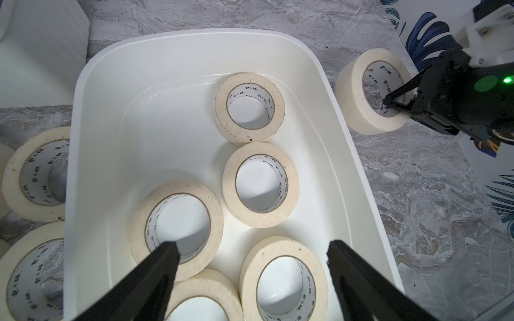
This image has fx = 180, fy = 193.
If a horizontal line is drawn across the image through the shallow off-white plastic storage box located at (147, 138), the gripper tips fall below it.
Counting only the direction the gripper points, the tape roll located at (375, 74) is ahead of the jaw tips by 29.2 centimetres.
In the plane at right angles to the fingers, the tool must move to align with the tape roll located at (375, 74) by 22.6 centimetres to the right and 5.6 centimetres up.
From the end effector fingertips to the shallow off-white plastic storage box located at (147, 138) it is 26.5 centimetres.
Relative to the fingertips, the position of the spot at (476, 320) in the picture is lower.
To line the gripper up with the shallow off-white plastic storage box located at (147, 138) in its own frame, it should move 16.9 centimetres to the left and 2.6 centimetres down.
